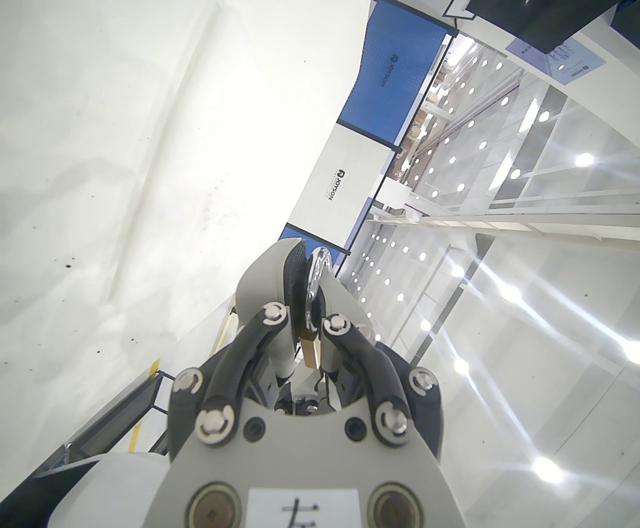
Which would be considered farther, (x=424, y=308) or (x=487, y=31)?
(x=424, y=308)

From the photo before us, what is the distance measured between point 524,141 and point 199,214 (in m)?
8.060

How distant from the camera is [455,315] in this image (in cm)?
752.5

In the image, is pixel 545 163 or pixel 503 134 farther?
pixel 503 134

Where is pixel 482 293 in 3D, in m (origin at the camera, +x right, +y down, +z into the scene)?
(5.069, 0.834, 6.898)

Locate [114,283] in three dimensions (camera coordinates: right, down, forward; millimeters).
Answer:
(-133, 12, 156)

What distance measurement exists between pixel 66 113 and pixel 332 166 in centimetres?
329.4

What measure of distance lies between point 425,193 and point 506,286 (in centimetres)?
396.6

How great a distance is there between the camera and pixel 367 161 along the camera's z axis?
3041 millimetres

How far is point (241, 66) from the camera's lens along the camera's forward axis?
164 mm

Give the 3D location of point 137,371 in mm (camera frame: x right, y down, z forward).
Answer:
(-197, 120, 260)

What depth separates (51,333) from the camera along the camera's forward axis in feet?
0.411

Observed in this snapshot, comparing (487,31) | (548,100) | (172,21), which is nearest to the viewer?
(172,21)

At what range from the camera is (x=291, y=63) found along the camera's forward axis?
23.4 centimetres

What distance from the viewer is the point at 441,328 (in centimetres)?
782.7

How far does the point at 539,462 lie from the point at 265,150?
8.793 meters

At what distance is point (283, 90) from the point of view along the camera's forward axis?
9.72 inches

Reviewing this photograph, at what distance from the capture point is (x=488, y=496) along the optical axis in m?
5.756

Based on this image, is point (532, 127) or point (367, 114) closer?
point (367, 114)

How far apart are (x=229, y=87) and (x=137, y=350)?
0.255 metres

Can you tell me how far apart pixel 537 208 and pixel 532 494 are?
6919 millimetres

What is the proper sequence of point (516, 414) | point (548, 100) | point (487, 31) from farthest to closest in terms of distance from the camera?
point (516, 414) → point (548, 100) → point (487, 31)

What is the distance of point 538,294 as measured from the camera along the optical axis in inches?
225.18
